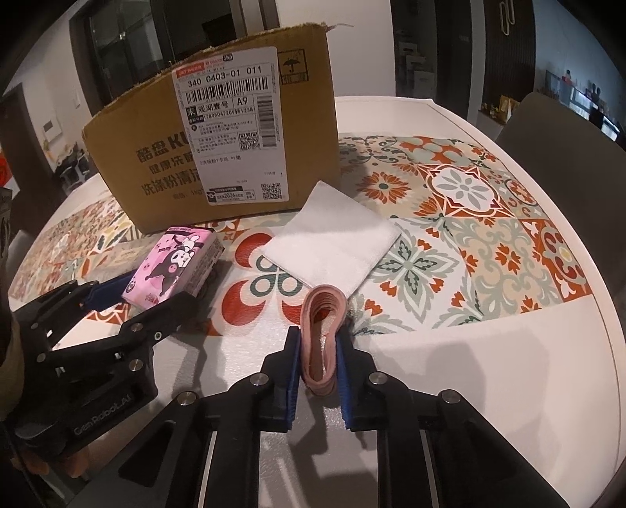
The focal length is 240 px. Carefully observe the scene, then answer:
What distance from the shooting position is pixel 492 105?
4.497 ft

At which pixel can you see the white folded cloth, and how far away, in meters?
(333,242), 0.172 meters

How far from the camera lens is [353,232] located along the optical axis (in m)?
0.18

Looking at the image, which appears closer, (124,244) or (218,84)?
(218,84)

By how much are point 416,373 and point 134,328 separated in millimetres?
145

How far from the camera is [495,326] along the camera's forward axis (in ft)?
0.39

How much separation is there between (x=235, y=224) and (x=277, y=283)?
0.08 meters

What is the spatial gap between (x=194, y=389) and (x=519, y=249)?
0.27 m

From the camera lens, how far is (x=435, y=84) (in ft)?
7.27

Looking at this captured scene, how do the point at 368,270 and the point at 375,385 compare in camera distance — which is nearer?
the point at 375,385

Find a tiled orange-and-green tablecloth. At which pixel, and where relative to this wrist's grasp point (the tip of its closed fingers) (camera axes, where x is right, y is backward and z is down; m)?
(462, 219), offset (0.125, -0.050, -0.080)

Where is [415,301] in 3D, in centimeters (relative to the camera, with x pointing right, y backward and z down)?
(6.2, -14.1, 2.0)

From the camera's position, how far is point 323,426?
103 mm

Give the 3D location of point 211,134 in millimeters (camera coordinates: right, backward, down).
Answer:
(-76, -142, -97)

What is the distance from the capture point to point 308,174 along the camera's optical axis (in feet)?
0.57

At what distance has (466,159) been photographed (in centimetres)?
24.7

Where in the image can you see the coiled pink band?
(323,309)

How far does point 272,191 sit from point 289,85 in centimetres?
8.9

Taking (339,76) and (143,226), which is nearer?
(143,226)

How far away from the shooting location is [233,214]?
0.679 ft
